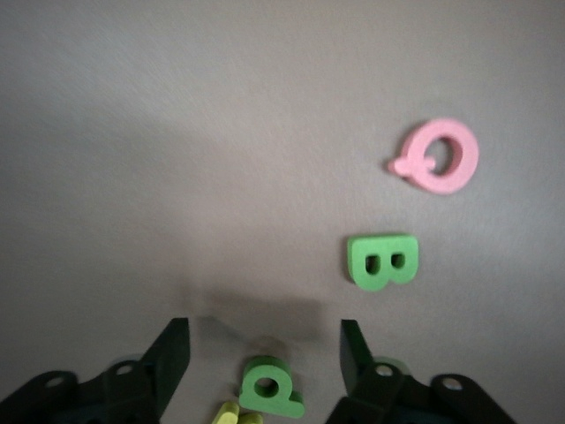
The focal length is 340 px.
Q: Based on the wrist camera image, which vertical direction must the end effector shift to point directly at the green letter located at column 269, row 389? down
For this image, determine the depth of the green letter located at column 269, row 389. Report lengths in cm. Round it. 17 centimetres
